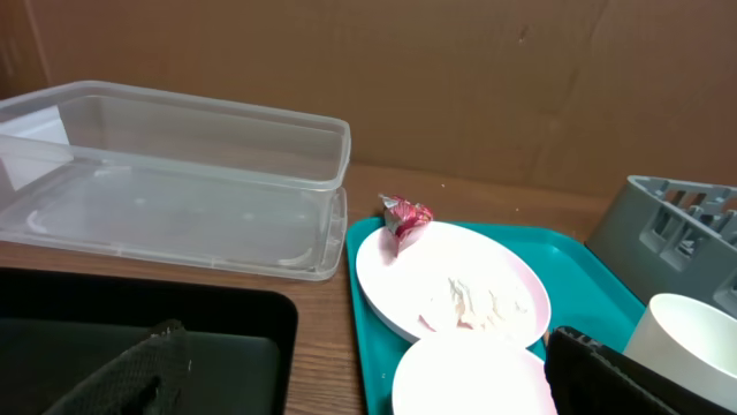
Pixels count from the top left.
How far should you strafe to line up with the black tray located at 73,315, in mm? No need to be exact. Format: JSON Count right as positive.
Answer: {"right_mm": -213}
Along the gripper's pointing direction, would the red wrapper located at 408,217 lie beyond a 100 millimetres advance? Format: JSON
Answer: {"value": true}
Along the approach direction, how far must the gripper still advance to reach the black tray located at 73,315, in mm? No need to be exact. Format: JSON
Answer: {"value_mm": 134}
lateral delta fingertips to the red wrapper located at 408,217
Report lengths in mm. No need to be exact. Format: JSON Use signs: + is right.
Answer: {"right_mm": 42}
